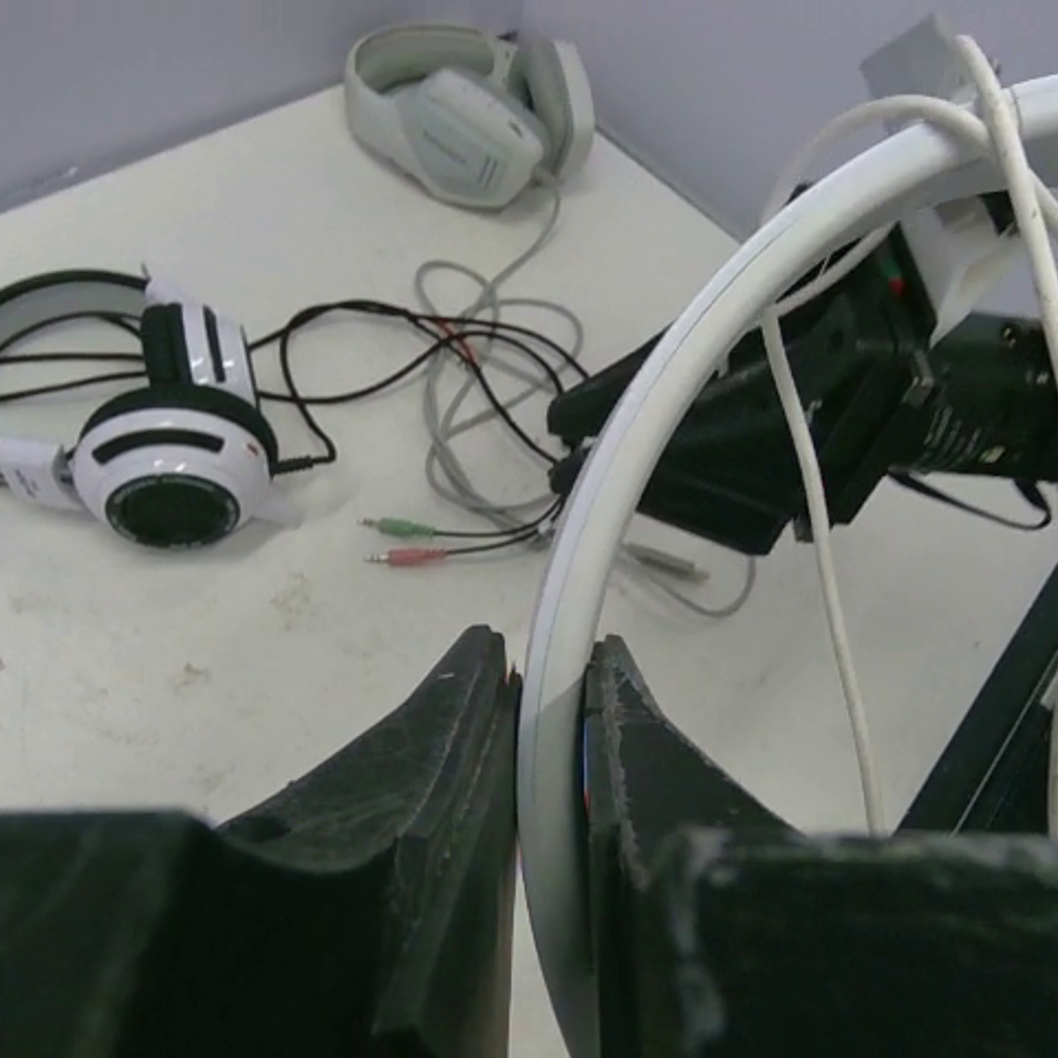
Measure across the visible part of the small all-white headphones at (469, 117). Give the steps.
Physical span ~ 19.4 cm
Opposite edges: (347, 117), (594, 117)
Span in pixels = 594 - 347 = 247 px
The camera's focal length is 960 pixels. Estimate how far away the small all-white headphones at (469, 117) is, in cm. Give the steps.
Distance from the camera = focal length * physical span / span in pixels = 960 * 19.4 / 247 = 75.4 cm
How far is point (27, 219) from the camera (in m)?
0.64
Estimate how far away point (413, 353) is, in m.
0.67
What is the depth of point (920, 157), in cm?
12.6
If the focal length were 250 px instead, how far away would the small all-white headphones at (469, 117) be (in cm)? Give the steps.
Distance from the camera = focal length * physical span / span in pixels = 250 * 19.4 / 247 = 19.6 cm
